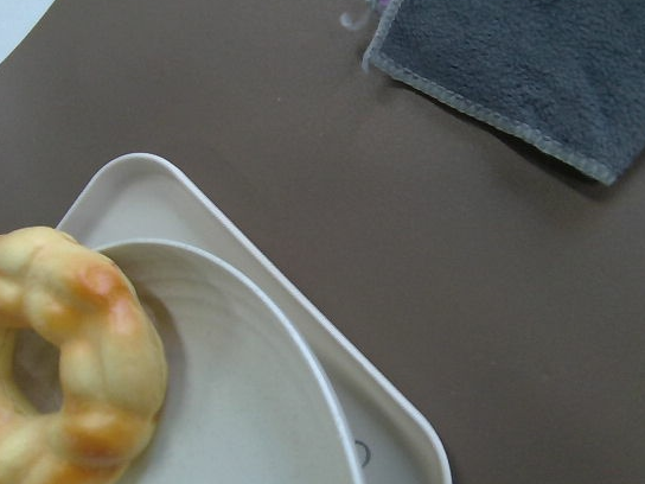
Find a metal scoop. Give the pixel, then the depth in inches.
not in view
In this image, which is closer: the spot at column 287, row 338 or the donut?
spot at column 287, row 338
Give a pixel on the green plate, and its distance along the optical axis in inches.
no green plate in view
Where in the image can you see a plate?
column 259, row 430
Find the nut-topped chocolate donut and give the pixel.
not found
